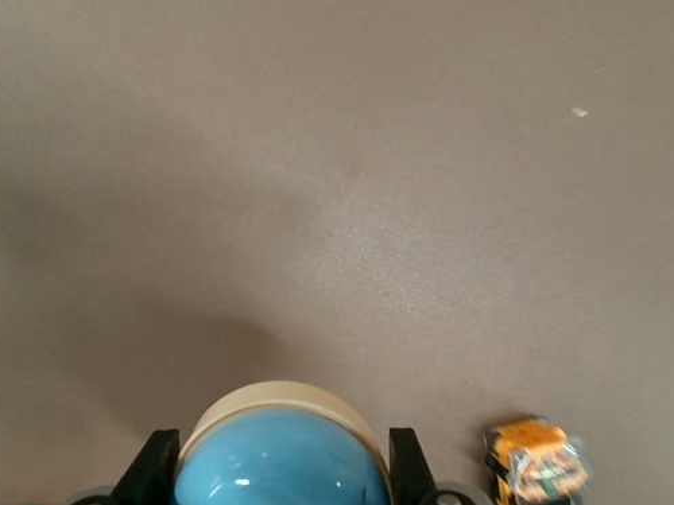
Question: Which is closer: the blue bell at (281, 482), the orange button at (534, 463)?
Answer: blue bell

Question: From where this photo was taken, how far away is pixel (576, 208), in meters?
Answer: 0.239

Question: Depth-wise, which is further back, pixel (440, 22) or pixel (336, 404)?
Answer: pixel (440, 22)

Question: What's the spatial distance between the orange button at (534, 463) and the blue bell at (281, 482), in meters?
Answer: 0.146

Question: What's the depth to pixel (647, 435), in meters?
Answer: 0.256

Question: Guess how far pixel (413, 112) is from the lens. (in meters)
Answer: 0.224

